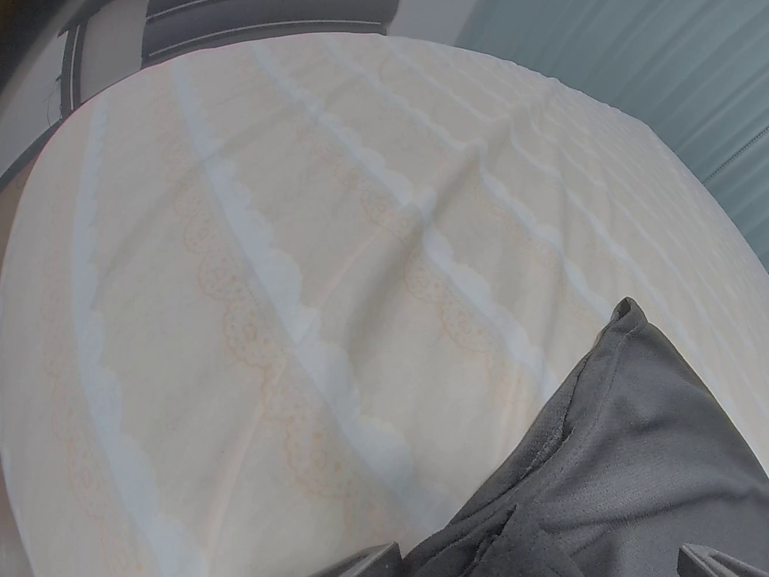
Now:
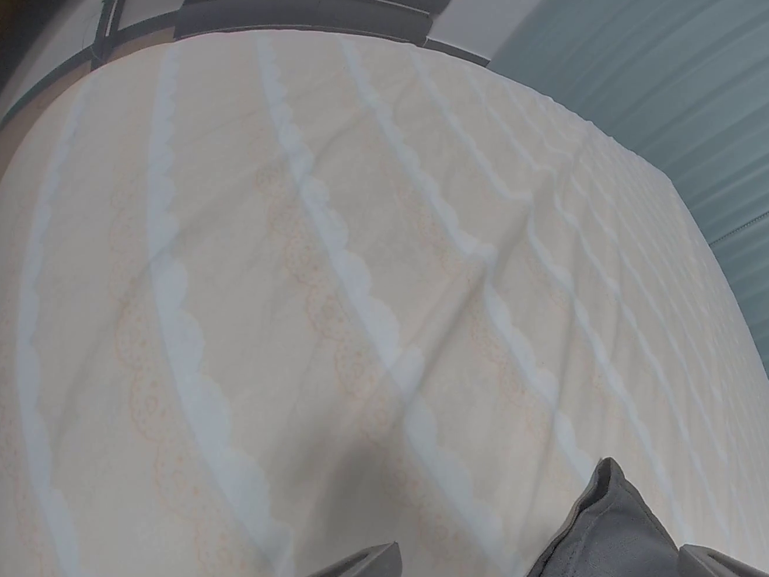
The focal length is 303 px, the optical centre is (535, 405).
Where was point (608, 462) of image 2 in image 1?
[627, 301]
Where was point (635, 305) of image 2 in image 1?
[628, 202]
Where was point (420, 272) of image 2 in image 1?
[428, 158]
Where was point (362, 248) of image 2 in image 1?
[379, 144]
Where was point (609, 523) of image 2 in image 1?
[639, 349]
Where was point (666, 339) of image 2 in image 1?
[666, 233]
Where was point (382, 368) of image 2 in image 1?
[405, 206]
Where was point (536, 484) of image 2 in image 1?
[557, 304]
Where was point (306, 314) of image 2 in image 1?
[341, 177]
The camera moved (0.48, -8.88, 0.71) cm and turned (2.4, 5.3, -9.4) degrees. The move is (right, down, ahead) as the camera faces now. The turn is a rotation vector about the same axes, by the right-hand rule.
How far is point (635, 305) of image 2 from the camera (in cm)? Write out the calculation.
Same point in image 1: (628, 202)
Lens distortion: too large to triangulate
Estimated depth ~ 29.8 cm
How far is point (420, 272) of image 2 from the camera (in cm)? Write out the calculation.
Same point in image 1: (428, 158)
Lens distortion: too large to triangulate
Estimated depth ~ 14.4 cm
